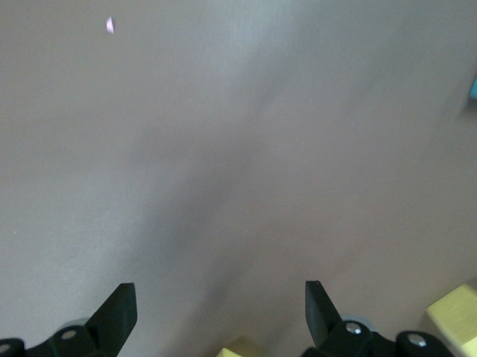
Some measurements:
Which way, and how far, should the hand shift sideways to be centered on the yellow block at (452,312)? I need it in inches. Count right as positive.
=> 11.3
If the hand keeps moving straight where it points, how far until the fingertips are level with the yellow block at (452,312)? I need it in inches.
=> 7.5
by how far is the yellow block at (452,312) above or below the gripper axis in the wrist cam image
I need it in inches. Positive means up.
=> -5.4
